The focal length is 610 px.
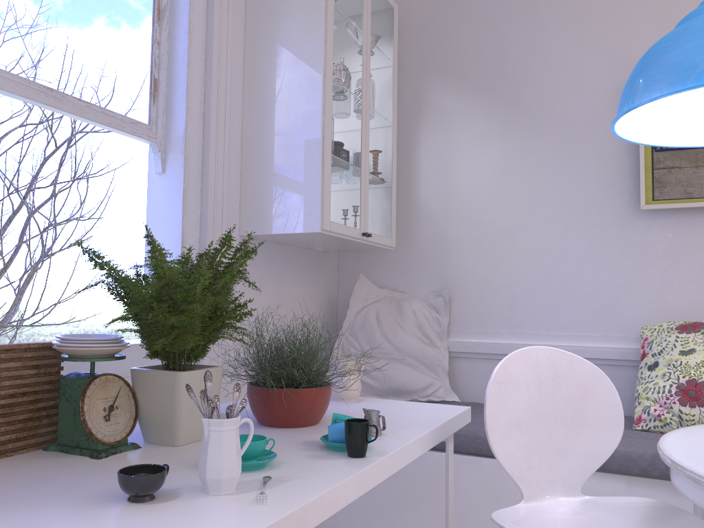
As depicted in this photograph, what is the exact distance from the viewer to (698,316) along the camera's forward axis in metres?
2.66

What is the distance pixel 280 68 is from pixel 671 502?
216 cm

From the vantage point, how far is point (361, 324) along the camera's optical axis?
3098mm

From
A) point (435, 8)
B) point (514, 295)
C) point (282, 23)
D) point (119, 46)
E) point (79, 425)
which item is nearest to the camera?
point (79, 425)

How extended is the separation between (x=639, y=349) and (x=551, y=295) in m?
0.45

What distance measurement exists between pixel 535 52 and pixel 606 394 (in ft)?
6.44

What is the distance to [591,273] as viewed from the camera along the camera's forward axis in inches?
113

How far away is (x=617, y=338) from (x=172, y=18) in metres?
2.35

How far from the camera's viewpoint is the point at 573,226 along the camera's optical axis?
2.91m

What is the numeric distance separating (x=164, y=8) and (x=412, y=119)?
1415 mm

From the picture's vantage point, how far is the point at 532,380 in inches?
65.9

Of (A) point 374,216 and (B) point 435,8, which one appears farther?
(B) point 435,8

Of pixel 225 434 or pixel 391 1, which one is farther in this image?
pixel 391 1

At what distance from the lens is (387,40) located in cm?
308

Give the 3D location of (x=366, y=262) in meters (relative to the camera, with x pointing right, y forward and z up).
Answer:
(0.08, 3.35, 0.01)

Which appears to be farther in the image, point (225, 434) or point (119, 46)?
point (119, 46)

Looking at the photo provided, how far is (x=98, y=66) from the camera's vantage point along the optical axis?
6.88 feet

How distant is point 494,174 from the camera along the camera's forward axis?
3.08m

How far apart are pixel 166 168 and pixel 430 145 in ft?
4.80

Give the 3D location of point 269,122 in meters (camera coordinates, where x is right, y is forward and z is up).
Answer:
(-0.34, 2.55, 0.59)

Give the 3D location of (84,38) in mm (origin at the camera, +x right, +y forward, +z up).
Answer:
(-898, 2044, 755)

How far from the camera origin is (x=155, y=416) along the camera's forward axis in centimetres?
141

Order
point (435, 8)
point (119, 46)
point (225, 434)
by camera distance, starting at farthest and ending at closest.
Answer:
point (435, 8) → point (119, 46) → point (225, 434)
